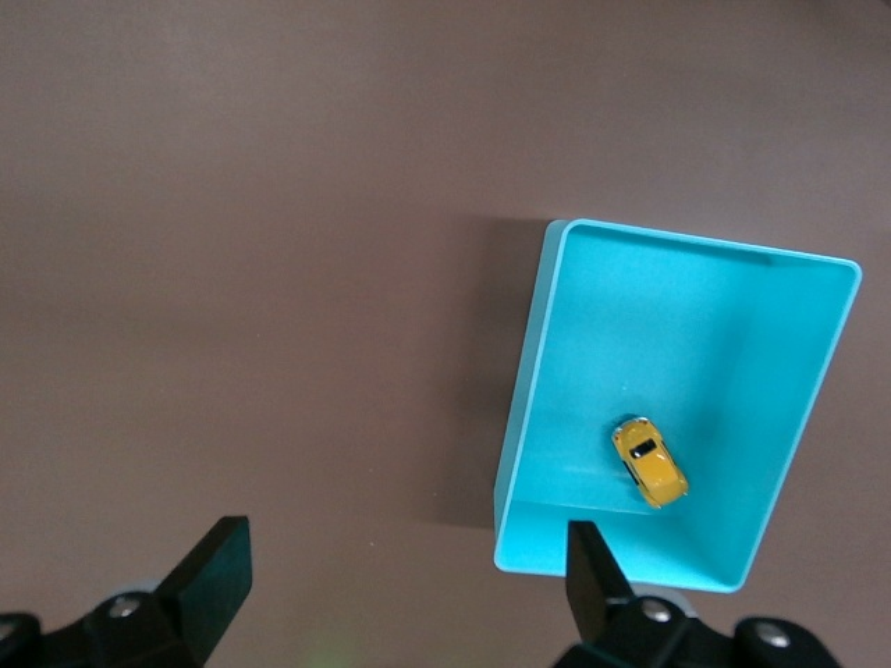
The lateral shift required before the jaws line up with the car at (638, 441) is 20.1 centimetres right.
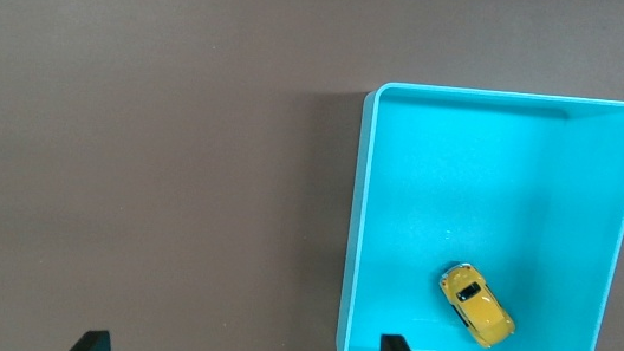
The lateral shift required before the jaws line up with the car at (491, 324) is 24.4 centimetres right.
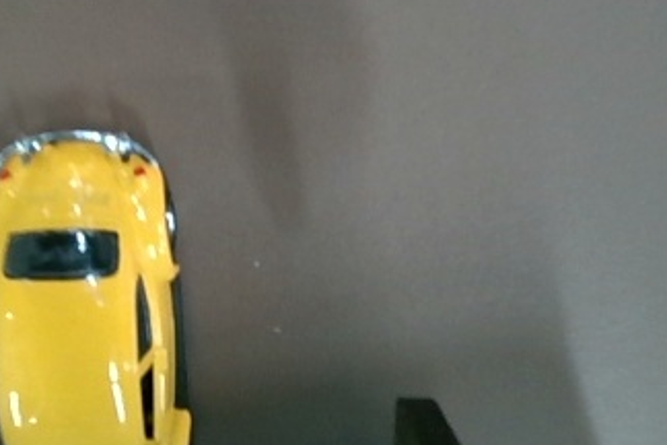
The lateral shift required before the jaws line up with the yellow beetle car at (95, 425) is 1.6 centimetres left.
